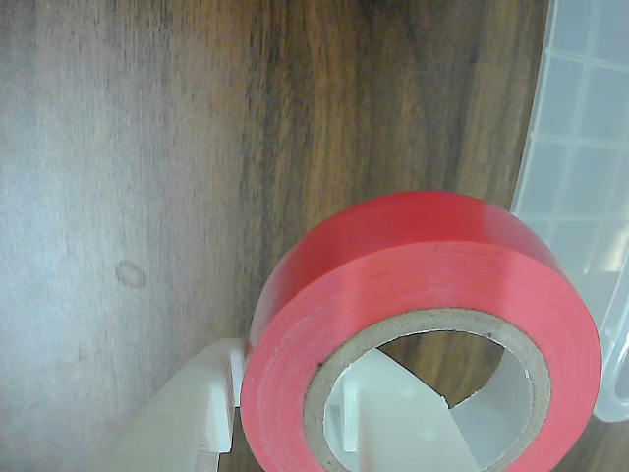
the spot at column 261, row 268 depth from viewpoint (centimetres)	21.2
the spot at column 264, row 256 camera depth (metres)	0.210
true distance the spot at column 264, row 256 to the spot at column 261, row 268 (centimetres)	0.7
